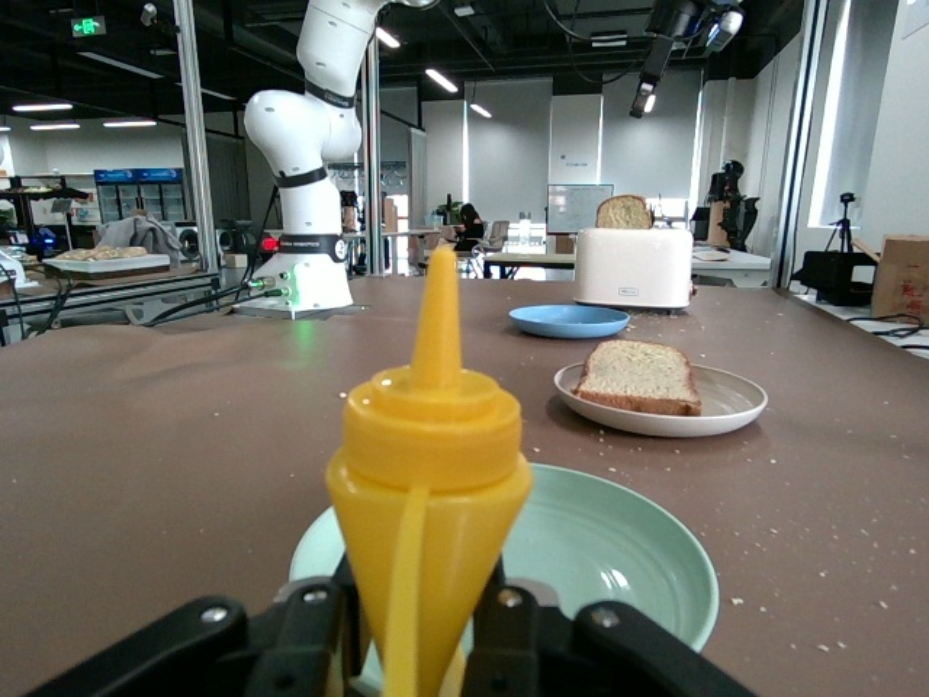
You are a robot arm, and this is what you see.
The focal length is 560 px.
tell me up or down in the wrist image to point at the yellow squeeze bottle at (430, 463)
Up.
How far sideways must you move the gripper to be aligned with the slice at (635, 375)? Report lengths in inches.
Around 7.2 inches right.
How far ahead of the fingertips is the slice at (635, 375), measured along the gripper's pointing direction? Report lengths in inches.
15.7 inches ahead.
